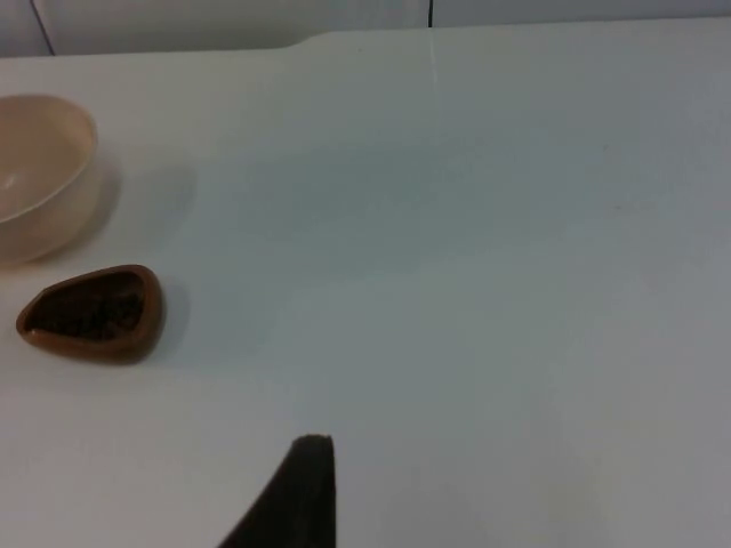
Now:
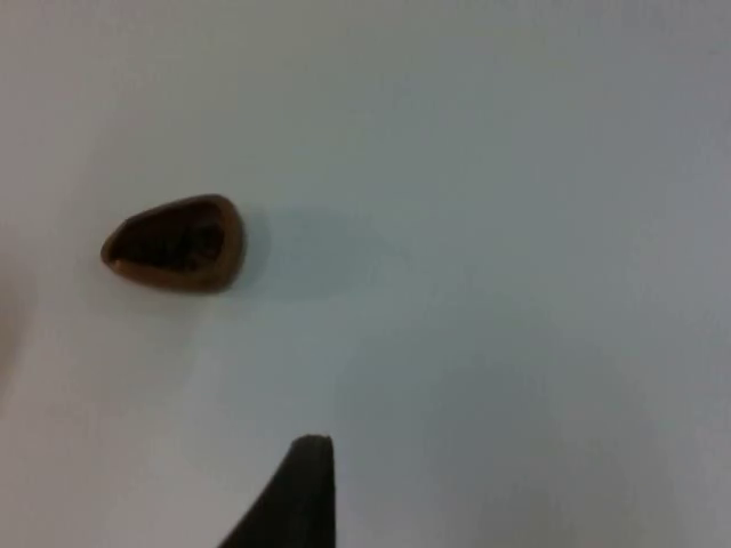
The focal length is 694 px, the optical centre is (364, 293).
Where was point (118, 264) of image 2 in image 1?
[33, 334]
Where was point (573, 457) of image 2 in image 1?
[475, 512]
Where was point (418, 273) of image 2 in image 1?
[332, 342]
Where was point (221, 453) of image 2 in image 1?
[130, 520]
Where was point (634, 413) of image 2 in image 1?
[529, 470]
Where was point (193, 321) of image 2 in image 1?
[108, 390]
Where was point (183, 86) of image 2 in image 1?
[110, 169]
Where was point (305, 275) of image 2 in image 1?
[223, 345]
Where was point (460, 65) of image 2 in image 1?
[373, 158]
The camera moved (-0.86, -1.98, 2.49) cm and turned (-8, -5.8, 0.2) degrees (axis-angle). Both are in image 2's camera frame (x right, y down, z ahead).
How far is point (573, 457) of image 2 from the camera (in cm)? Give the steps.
In image 1: (475, 512)
Lens distortion: small
With the camera's turn undone = (475, 512) rotated by (8, 5.8, -0.2) degrees = (544, 412)
Disparity in y = 412 − 457 = -45 px
Pixels from centre = 412 − 293 = 119 px
Depth = (focal length × move down − pixels from centre × move ahead) ÷ disparity = (694 × (-1.98) − 119 × 2.49) ÷ (-45) = (-1374.12 − 296.31) ÷ (-45) = -1670.43 ÷ (-45) = 37.1 cm
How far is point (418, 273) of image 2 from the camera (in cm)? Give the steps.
In image 1: (332, 342)
Lens distortion: small
With the camera's turn undone = (332, 342) rotated by (8, 5.8, -0.2) degrees = (402, 245)
Disparity in y = 245 − 273 = -28 px
Pixels from centre = 245 − 293 = -48 px
Depth = (focal length × move down − pixels from centre × move ahead) ÷ disparity = (694 × (-1.98) − (-48) × 2.49) ÷ (-28) = (-1374.12 − (-119.52)) ÷ (-28) = -1254.6 ÷ (-28) = 44.8 cm
